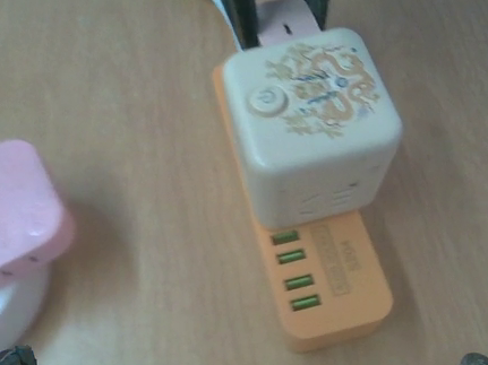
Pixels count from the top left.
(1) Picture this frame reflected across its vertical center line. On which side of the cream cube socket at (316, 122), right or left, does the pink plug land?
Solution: right
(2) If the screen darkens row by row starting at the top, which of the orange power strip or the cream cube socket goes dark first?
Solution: the cream cube socket
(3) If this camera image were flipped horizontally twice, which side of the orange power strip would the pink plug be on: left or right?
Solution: left
